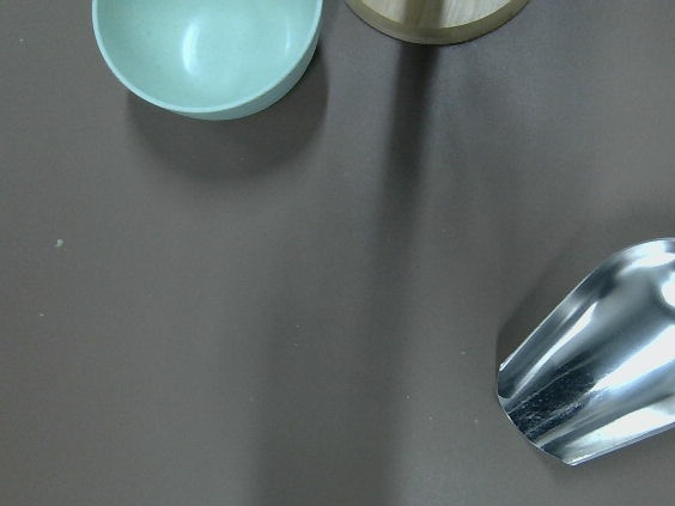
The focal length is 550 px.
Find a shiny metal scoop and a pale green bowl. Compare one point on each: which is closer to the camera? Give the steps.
Shiny metal scoop: at (655, 340), depth ≈ 31.2 cm
Pale green bowl: at (200, 59), depth ≈ 35.9 cm
Depths: 31.2 < 35.9
Closer: shiny metal scoop
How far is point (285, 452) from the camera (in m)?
0.344
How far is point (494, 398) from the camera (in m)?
0.337
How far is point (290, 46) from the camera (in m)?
0.350
